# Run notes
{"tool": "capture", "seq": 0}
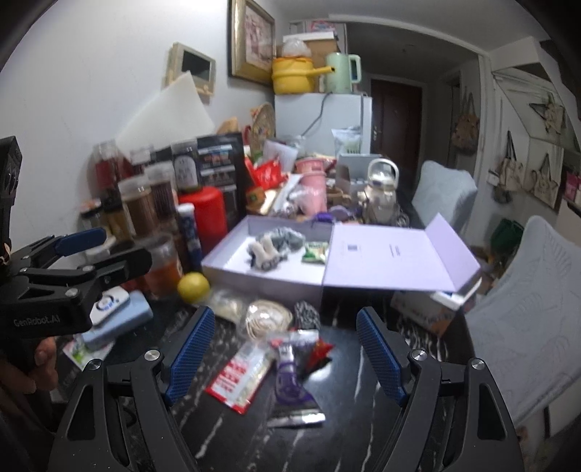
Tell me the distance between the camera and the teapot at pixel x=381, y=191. The camera is 57.1cm from the teapot at pixel x=381, y=191.
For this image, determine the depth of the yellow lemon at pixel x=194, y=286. Approximately 35.3cm.
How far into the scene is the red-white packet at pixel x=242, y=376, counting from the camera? 25.3cm or so.
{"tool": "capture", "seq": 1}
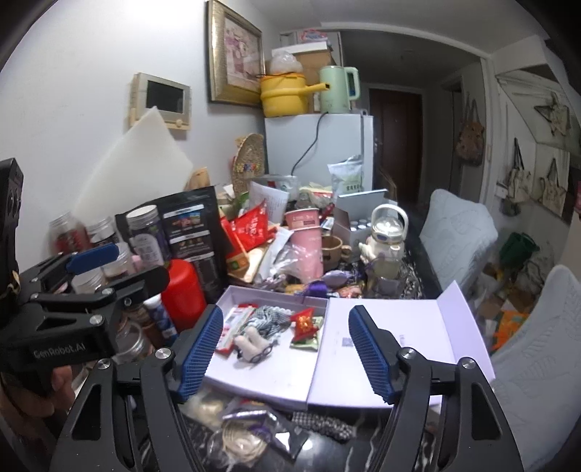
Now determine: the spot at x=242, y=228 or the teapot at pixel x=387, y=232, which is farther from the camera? The spot at x=242, y=228 is further away.
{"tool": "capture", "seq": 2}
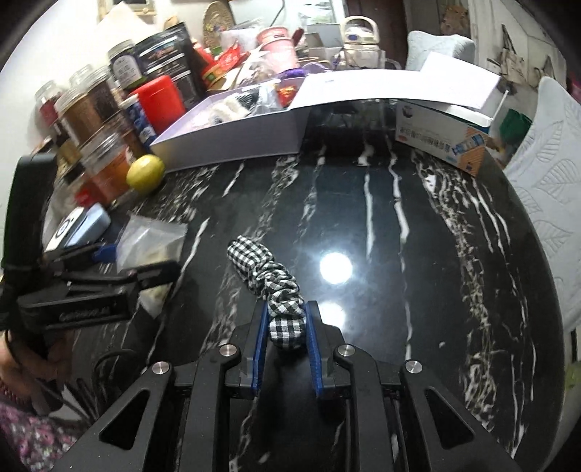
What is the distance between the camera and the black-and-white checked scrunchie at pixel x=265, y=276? It's about 13.3cm away.
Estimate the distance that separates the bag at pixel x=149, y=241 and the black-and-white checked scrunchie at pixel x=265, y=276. Best guess: 11.3cm.
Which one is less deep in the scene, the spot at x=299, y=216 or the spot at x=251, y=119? The closer one is the spot at x=299, y=216.
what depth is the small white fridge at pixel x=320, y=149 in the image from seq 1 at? About 94.5cm from the camera.
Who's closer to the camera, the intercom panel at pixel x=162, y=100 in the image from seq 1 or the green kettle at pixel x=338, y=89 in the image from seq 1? Looks like the intercom panel.
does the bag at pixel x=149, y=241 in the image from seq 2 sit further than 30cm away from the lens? no
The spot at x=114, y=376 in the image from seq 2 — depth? Around 12.9cm.
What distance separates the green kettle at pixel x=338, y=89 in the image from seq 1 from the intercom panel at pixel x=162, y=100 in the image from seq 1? Straight line: 74.4cm.
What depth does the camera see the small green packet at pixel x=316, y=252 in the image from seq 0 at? 49.9cm, roughly.
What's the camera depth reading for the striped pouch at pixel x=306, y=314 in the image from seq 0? Estimated at 29.5cm.
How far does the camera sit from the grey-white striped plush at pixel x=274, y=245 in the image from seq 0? The camera is 47.1cm from the grey-white striped plush at pixel x=274, y=245 in the image from seq 0.
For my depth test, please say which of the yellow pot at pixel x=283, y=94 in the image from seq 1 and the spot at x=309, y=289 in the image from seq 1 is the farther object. Looks like the yellow pot at pixel x=283, y=94 in the image from seq 1.
